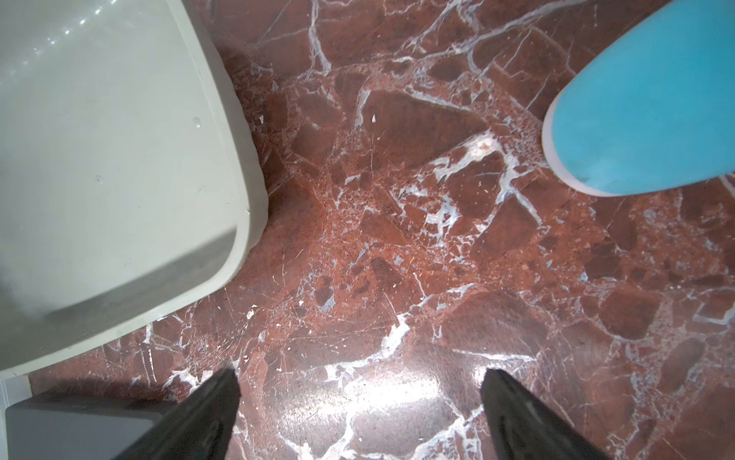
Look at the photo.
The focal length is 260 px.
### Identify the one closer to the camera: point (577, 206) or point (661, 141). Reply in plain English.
Pretty sure it's point (661, 141).

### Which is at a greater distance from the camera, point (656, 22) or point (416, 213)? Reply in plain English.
Probably point (416, 213).

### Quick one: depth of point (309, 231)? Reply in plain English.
Looks like 0.227 m.

